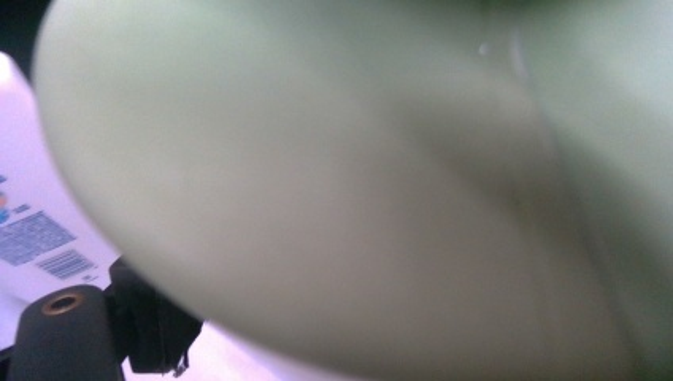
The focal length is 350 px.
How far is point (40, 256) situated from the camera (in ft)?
0.710

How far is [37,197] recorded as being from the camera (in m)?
0.189

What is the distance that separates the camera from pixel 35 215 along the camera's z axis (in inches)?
7.68

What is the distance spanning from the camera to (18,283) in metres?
0.224

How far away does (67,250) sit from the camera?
224 millimetres

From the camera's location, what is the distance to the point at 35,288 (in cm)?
23.3

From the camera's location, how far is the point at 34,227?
0.657ft
